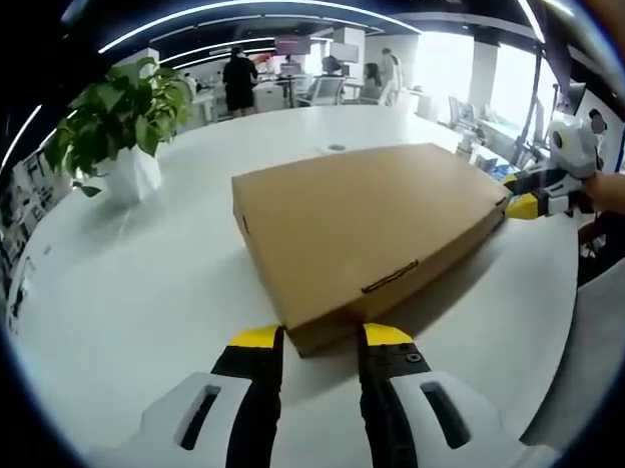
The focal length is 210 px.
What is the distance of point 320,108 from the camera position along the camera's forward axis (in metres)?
0.878

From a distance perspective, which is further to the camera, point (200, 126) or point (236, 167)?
point (200, 126)

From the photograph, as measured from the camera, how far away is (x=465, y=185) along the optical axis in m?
0.187

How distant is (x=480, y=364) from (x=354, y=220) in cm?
18.9

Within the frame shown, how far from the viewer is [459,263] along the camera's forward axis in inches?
8.49

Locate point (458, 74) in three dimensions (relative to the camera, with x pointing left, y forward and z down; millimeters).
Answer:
(-3189, 2810, -3566)

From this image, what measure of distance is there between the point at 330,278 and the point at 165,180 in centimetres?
48.5

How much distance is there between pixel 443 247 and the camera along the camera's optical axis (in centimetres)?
12.2

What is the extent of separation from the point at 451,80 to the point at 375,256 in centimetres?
548.0

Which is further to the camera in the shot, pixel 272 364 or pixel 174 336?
pixel 174 336

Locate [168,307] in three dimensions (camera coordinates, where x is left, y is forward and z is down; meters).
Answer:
(0.157, 0.182, 0.080)

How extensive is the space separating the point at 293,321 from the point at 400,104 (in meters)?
4.147

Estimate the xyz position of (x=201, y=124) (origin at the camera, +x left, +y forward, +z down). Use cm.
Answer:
(150.0, 228.0, -145.7)

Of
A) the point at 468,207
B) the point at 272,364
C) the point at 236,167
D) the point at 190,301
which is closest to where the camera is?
the point at 272,364

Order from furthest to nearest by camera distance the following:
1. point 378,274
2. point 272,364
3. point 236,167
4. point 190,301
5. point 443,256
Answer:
point 236,167 > point 190,301 > point 443,256 > point 378,274 > point 272,364

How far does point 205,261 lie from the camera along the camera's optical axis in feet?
0.756

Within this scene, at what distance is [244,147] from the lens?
498mm

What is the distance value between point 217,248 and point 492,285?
34.8 centimetres

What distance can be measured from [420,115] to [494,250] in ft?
16.008

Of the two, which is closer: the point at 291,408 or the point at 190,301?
the point at 291,408

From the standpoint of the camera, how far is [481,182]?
0.195m

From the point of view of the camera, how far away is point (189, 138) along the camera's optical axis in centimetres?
65.4

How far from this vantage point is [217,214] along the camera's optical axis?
0.295m
